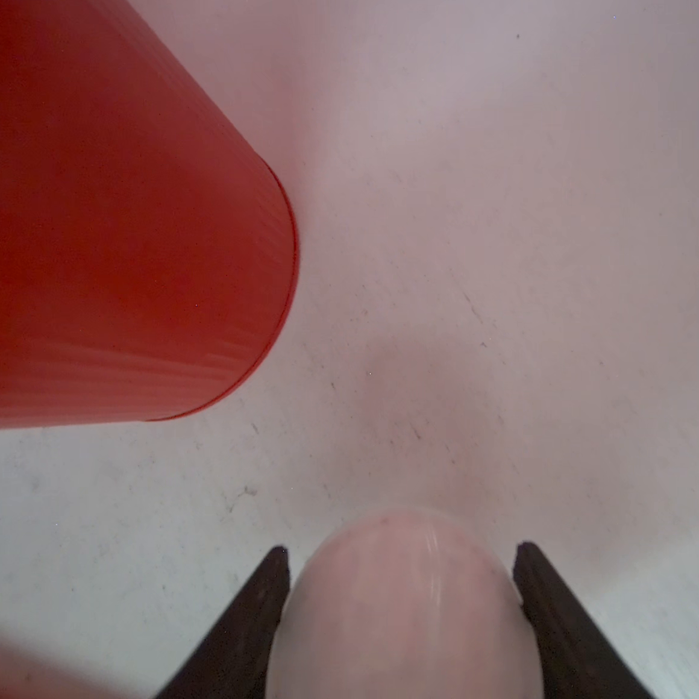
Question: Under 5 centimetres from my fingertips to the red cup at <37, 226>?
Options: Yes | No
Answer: No

